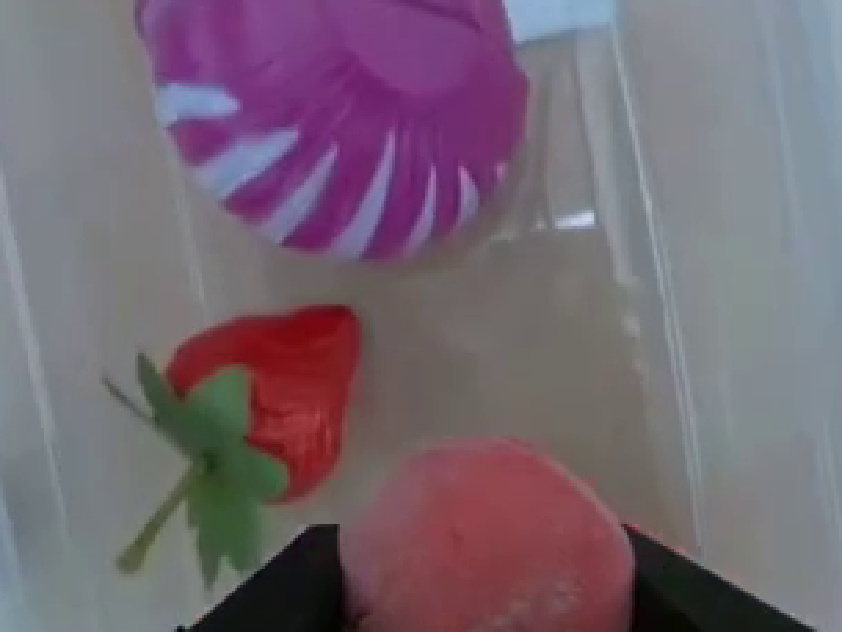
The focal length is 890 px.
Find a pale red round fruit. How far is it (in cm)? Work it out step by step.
Position in the image: (484, 583)
Opposite edges: (343, 592), (632, 576)
Apparent size = √((632 - 343)² + (592 - 576)²) = 289 px
Physical size ≈ 2.9 cm
Depth = focal length × physical size / apparent size = 890 × 2.9 / 289 = 8.9 cm
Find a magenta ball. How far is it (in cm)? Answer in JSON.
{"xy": [332, 75], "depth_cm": 11.0}
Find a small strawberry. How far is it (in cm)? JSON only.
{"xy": [266, 404], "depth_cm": 13.2}
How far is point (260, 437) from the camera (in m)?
0.132
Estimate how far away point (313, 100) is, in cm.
11.0
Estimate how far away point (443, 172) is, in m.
0.118
